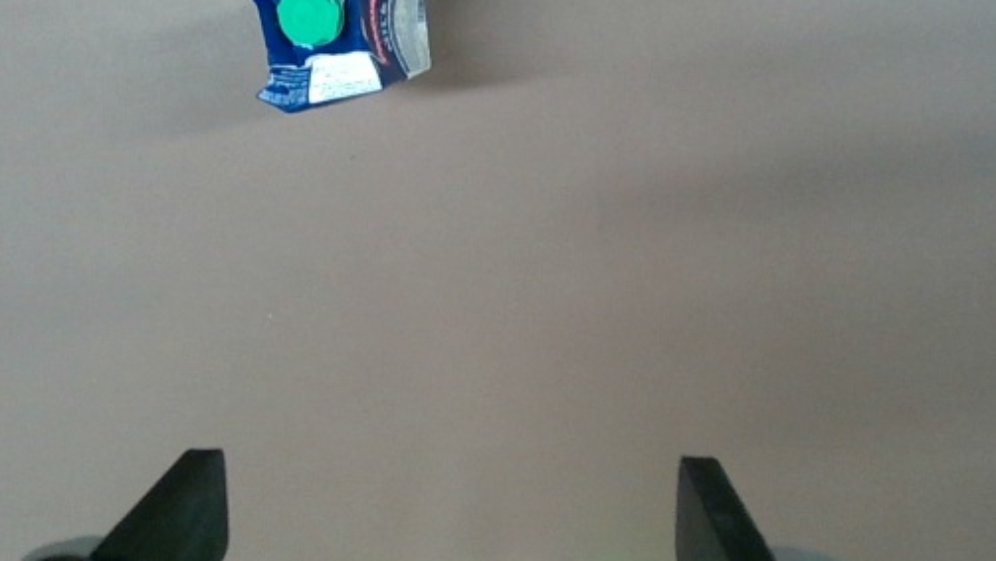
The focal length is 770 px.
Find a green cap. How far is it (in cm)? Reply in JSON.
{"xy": [311, 16], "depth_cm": 39.1}
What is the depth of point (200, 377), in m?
0.662
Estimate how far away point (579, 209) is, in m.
0.620
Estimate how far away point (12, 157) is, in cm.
61.4
